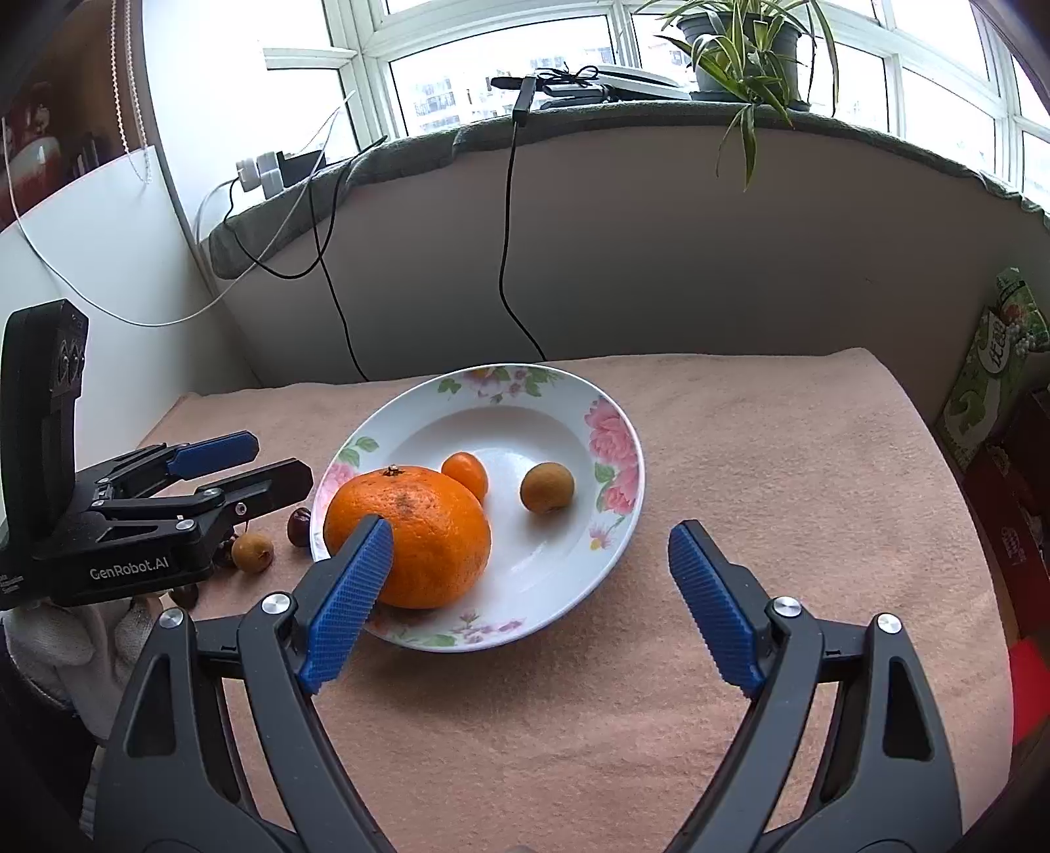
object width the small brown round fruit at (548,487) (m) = 0.03
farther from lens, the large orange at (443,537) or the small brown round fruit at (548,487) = small brown round fruit
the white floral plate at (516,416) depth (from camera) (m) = 0.25
